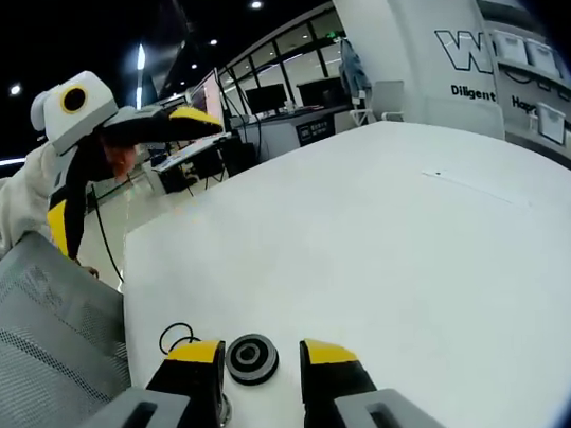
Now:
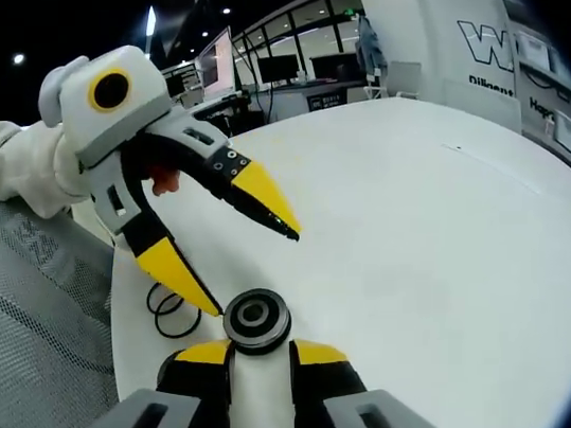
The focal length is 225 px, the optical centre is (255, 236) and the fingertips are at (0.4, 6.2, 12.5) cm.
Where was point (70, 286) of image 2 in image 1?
[85, 329]
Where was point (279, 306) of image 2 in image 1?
[268, 348]
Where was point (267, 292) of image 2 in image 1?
[259, 337]
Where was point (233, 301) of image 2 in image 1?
[232, 345]
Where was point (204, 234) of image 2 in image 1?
[206, 280]
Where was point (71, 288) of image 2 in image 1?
[87, 331]
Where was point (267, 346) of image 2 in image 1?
[261, 378]
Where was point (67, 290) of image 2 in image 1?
[83, 333]
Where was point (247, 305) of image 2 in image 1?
[243, 348]
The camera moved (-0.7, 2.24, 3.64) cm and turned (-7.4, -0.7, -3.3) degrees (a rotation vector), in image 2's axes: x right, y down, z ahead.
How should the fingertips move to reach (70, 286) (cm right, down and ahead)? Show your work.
In image 1: (85, 329)
Lens distortion: large, but it has little effect on this depth
With the camera's turn undone = (85, 329) rotated by (7.4, 0.7, 3.3) degrees = (92, 287)
Disparity in x = 92 - 70 = 22 px
Pixels from centre = 92 - 255 = -163 px
Depth = (focal length * move right - pixels from centre * move ahead) / disparity = (225 * (-0.7) - (-163) * 3.64) / 22 = (-157.5 - (-593.32)) / 22 = 435.82 / 22 = 19.8 cm
Right of the camera ~ -22.3 cm
Down from the camera ~ 6.0 cm
Offset = (right, down, depth) - fingertips = (-22.3, 6.0, 19.8) - (0.4, 6.2, 12.5) = (-22.7, -0.2, 7.3) cm
Between the fingers? no
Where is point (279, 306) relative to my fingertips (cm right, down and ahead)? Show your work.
In image 1: (268, 348)
Lens distortion: small
With the camera's turn undone = (268, 348) rotated by (7.4, 0.7, 3.3) degrees = (265, 314)
Disparity in x = 265 - 279 = -14 px
Pixels from centre = 265 - 255 = 10 px
Depth = (focal length * move right - pixels from centre * move ahead) / disparity = (225 * (-0.7) - 10 * 3.64) / (-14) = (-157.5 - 36.4) / (-14) = -193.9 / (-14) = 13.8 cm
Right of the camera ~ 1.5 cm
Down from the camera ~ 4.5 cm
Offset = (right, down, depth) - fingertips = (1.5, 4.5, 13.8) - (0.4, 6.2, 12.5) = (1.1, -1.7, 1.3) cm
Between the fingers? maybe
